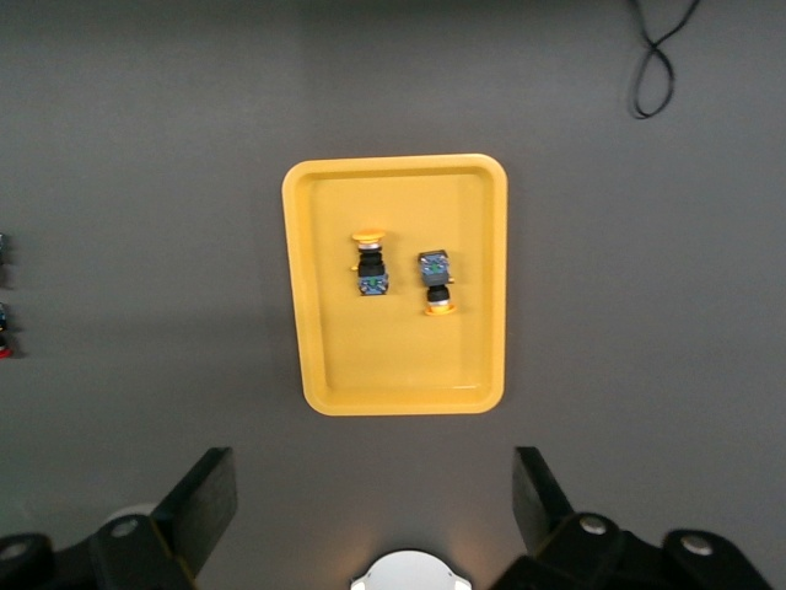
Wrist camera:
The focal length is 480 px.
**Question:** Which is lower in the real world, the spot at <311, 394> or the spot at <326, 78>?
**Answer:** The spot at <326, 78>

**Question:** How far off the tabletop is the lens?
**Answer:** Roughly 604 millimeters

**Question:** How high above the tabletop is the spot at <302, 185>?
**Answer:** Roughly 17 millimeters

